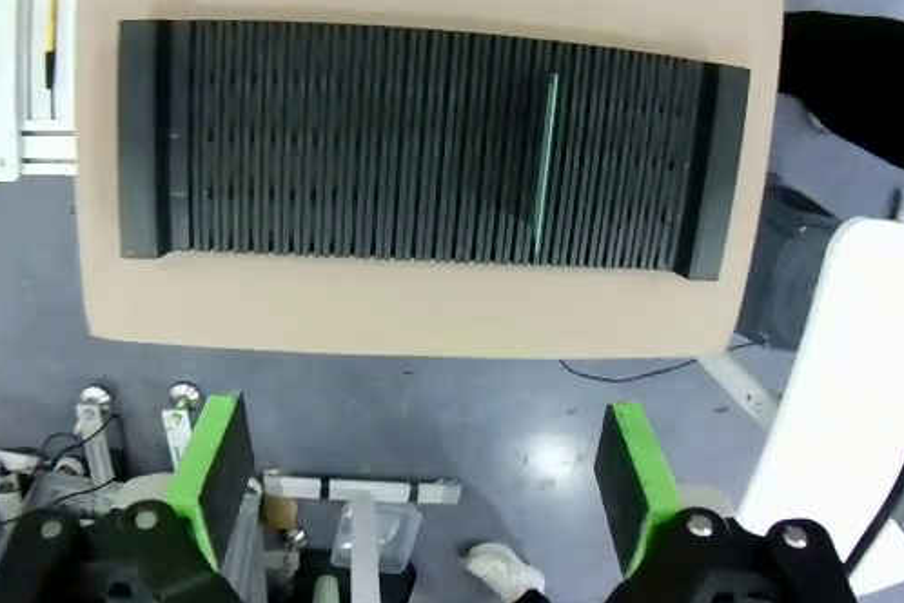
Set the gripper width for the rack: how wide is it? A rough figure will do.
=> Approximately 18cm
